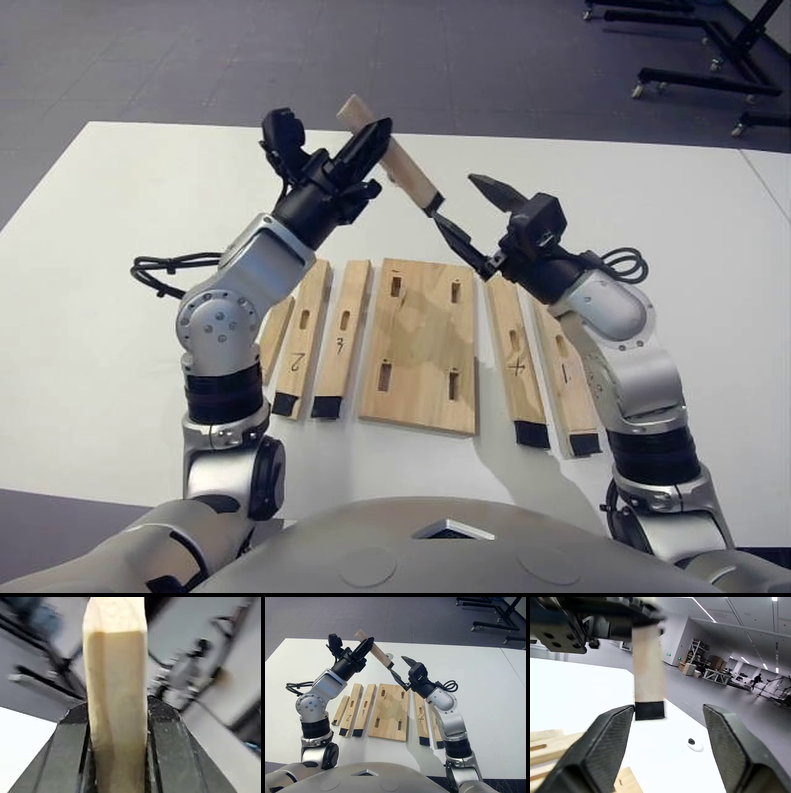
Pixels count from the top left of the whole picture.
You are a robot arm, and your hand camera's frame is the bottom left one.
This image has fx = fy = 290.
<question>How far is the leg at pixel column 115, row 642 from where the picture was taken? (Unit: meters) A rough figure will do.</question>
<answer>0.06</answer>
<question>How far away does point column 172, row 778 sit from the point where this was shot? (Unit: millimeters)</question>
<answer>62</answer>
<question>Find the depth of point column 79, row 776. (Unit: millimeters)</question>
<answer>65</answer>
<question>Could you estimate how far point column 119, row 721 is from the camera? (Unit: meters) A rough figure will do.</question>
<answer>0.07</answer>
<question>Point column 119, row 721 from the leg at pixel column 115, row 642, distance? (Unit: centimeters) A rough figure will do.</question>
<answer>2</answer>
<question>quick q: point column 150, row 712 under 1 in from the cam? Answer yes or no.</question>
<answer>no</answer>
